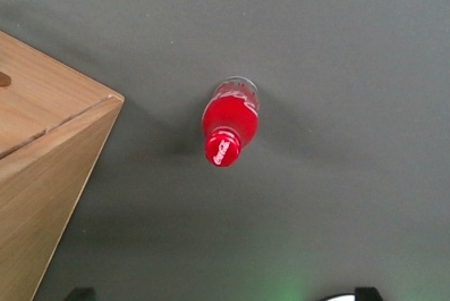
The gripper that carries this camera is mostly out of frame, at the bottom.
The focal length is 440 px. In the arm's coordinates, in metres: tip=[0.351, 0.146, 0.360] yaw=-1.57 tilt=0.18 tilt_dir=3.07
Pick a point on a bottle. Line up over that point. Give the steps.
Bottle: pixel (231, 111)
Spot straight below the gripper: (240, 131)
Error right in the image ~ -0.008 m
Error up in the image ~ 0.009 m
Image right, in the arm's axes = (cos(yaw), sin(yaw)) = (cos(-1.57), sin(-1.57)) = (0.001, -1.000)
Image up, in the arm's axes = (-sin(yaw), cos(yaw)) = (1.000, 0.001)
Move = error right * image right + error up * image up = -0.008 * (0.001, -1.000) + 0.009 * (1.000, 0.001) = (0.009, 0.008) m
New position = tip + move = (0.351, 0.146) + (0.009, 0.008) = (0.360, 0.154) m
Length of the move = sqrt(0.009**2 + 0.008**2) = 0.012 m
Already lined up (within 0.02 m)? 0.012 < 0.02, so yes
